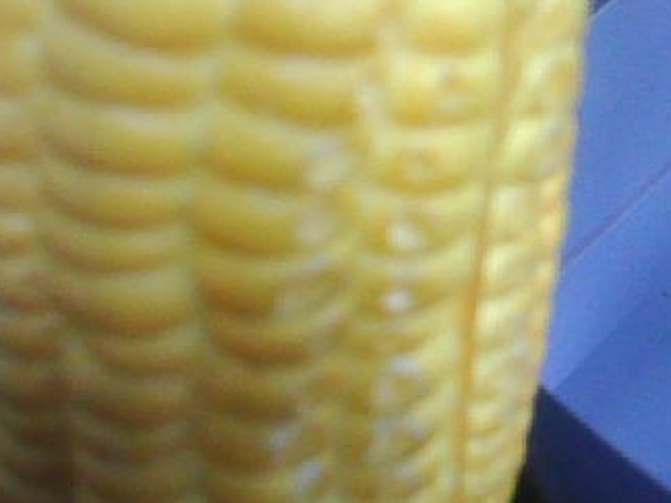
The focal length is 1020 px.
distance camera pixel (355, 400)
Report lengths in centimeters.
7.5
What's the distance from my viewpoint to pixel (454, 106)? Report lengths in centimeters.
6.7
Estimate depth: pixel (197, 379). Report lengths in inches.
2.8
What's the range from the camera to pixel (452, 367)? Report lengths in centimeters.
7.8
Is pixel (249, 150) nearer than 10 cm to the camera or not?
yes
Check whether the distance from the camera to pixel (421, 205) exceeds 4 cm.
yes
